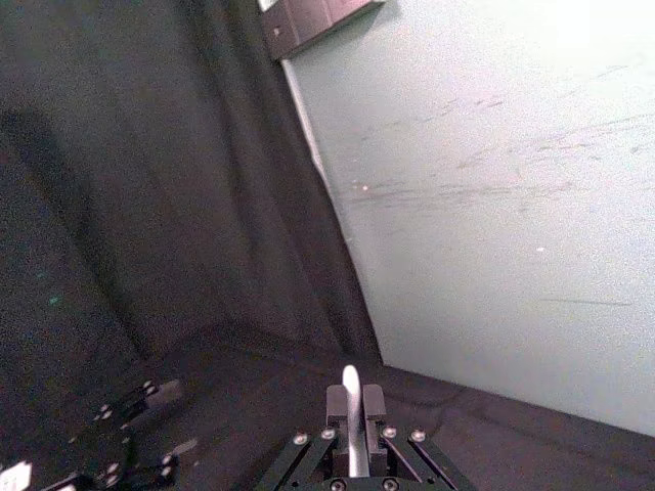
Is point 562,451 nearer to the camera than point 390,116, or the other way round? Reply in plain English. point 562,451
Where along the depth axis is point 431,284, counting from the camera? Reply in plain English. Roughly 817 millimetres from the viewpoint.
How far away from the viewer does point 480,177 sit? Reply in plain English. The depth is 657 millimetres.
What distance separates point 120,285 from the camera? Reply in plain English. Around 769 millimetres.
Point 480,177 is how far from point 433,257? Reply in plain English. Estimated: 191 millimetres.
Estimate how far from the lens point 167,310 is. Reply in plain English. Its depth is about 829 millimetres.
Would you say point 433,257 lies more than 2000 millimetres from where the camera is? True or false? false
